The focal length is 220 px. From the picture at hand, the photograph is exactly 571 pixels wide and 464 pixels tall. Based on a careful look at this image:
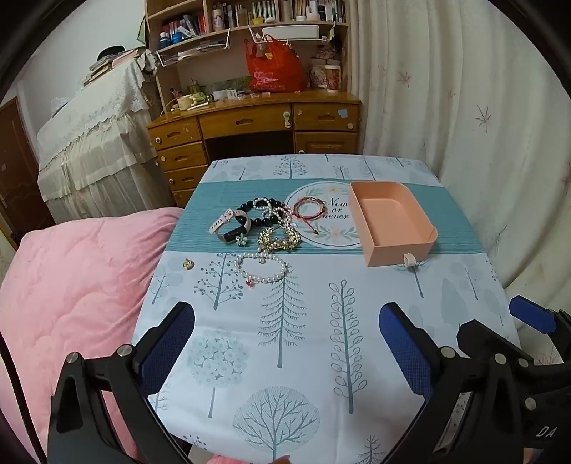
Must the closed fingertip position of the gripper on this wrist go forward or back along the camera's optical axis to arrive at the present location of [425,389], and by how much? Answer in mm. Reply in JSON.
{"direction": "back", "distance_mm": 76}

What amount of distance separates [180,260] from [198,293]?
88 mm

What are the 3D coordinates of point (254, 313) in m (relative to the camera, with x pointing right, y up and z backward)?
(-0.042, -0.100, -0.295)

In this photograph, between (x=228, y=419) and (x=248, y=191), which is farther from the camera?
(x=248, y=191)

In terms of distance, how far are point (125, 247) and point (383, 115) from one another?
1.03m

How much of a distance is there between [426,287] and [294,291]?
8.39 inches

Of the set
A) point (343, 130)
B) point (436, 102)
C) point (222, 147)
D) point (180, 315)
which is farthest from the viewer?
point (222, 147)

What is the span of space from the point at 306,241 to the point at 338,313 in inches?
5.59

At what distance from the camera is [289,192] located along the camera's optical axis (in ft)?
1.56

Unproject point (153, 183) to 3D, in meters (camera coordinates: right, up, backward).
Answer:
(-0.857, 0.385, -1.227)

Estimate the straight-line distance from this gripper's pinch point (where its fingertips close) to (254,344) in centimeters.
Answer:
17.1

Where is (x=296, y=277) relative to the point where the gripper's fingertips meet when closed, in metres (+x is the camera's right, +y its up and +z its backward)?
(0.019, -0.019, -0.200)

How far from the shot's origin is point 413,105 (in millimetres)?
560

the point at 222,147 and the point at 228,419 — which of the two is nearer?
the point at 228,419

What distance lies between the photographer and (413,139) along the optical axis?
0.63 metres

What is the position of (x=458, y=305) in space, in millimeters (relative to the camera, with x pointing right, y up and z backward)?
(282, -102, -261)

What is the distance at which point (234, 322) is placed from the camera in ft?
0.94

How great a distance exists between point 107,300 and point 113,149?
1017 mm

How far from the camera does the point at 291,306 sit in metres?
0.30

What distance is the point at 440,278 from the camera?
29.8cm

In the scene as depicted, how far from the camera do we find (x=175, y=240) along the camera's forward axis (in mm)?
407

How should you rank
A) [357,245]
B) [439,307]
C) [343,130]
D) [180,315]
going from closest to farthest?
1. [180,315]
2. [439,307]
3. [357,245]
4. [343,130]

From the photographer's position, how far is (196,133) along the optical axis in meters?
1.03

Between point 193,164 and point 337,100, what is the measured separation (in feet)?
2.89

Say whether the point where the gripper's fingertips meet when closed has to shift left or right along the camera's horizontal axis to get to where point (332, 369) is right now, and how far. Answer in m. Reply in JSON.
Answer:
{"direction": "right", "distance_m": 0.060}

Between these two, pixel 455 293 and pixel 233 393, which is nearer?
pixel 233 393

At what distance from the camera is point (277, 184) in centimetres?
50.1
